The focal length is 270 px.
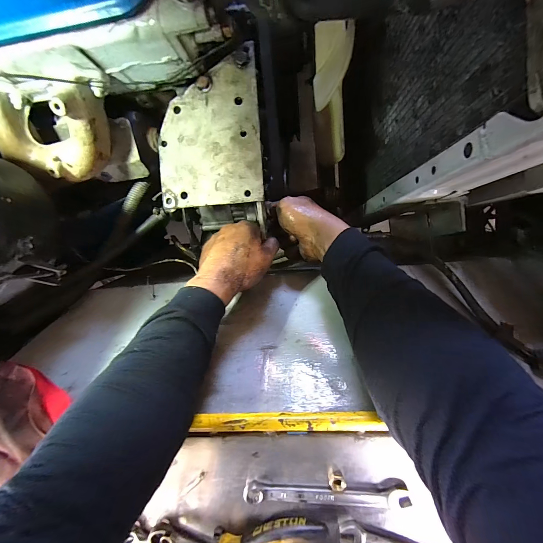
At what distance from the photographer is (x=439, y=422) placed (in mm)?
187

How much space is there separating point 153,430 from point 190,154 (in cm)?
32.7

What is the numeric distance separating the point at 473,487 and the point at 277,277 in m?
0.320

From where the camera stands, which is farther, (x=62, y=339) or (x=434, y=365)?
(x=62, y=339)

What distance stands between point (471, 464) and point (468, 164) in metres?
0.225

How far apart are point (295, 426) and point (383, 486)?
0.101 metres

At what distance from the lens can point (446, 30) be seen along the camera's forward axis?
0.266 meters

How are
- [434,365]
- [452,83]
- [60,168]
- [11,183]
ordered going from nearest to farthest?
1. [434,365]
2. [452,83]
3. [11,183]
4. [60,168]

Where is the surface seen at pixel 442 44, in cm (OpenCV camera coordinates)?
(17.2, -22.8, 27.3)

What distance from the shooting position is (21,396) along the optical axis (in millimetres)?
282

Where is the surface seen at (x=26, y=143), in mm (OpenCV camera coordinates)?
(-349, -182, 387)

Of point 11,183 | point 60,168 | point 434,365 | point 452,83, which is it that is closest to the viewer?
point 434,365

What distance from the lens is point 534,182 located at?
0.838 feet

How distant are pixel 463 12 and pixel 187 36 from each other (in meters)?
0.277

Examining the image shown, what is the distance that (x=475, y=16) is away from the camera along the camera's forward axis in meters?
0.227

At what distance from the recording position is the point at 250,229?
1.157 ft

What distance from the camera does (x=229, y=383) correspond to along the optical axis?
12.46 inches

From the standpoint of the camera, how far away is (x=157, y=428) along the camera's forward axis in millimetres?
231

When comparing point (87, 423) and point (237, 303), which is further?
point (237, 303)

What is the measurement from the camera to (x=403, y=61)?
0.357 meters

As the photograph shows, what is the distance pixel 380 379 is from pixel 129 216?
45.7 centimetres

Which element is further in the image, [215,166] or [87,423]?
[215,166]

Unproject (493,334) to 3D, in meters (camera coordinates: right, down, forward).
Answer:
(0.254, 0.072, 0.311)
